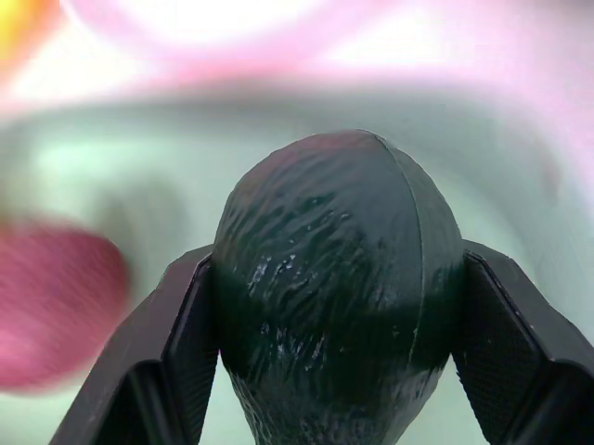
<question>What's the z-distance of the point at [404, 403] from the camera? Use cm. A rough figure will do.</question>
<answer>Around 7 centimeters</answer>
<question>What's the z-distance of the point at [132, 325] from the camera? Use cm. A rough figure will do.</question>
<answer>Around 6 centimeters</answer>
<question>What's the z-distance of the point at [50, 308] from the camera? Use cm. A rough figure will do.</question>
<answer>Around 11 centimeters</answer>
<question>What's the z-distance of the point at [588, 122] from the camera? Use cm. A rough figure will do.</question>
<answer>Around 11 centimeters</answer>
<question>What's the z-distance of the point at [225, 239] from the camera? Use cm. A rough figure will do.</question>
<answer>Around 8 centimeters</answer>
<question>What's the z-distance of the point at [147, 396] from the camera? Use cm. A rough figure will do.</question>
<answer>Around 6 centimeters</answer>
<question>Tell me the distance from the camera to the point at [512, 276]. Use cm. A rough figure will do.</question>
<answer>Around 7 centimeters</answer>
